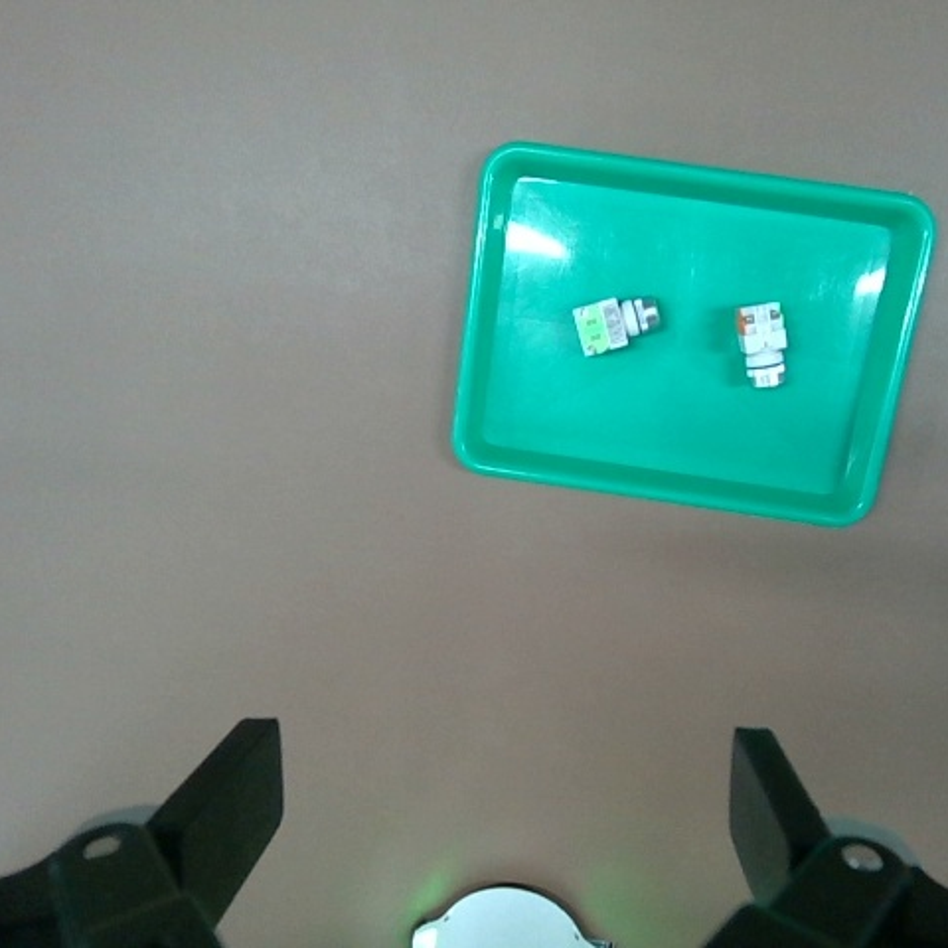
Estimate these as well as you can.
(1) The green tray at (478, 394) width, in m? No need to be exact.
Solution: Looks like 0.34m.
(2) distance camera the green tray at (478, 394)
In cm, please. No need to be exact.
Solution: 62cm from the camera.
